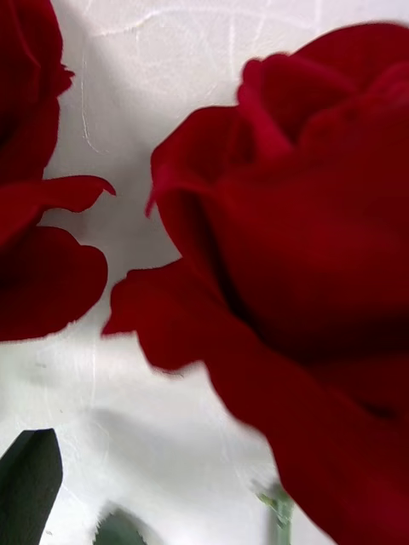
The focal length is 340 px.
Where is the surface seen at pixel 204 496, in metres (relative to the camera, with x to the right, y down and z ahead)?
(0.002, 0.088, 0.131)

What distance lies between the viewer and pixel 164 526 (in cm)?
14.1

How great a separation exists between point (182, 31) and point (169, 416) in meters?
0.111

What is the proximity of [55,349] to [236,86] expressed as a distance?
9.3 cm

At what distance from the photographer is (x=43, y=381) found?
0.377 ft

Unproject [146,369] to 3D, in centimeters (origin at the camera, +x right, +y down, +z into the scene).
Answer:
(-1.7, 3.1, 10.8)

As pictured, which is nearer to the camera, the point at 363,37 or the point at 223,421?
the point at 363,37

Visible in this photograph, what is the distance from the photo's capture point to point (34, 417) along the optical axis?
0.123m

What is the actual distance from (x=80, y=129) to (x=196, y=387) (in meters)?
0.082

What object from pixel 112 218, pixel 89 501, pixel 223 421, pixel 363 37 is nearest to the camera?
pixel 363 37

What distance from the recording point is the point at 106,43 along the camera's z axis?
0.240 feet

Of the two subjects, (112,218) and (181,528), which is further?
(181,528)

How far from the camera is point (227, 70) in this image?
0.239 ft

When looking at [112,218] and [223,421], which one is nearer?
[112,218]

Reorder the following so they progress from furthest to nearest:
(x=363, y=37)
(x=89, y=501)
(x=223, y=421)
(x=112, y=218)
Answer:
1. (x=89, y=501)
2. (x=223, y=421)
3. (x=112, y=218)
4. (x=363, y=37)

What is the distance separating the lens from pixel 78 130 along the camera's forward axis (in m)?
0.081

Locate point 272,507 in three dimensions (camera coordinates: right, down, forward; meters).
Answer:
(0.028, 0.091, 0.129)

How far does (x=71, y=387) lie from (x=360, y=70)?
0.121 meters

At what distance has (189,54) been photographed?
7.2cm

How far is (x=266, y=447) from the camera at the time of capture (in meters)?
0.117

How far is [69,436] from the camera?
12.5 centimetres
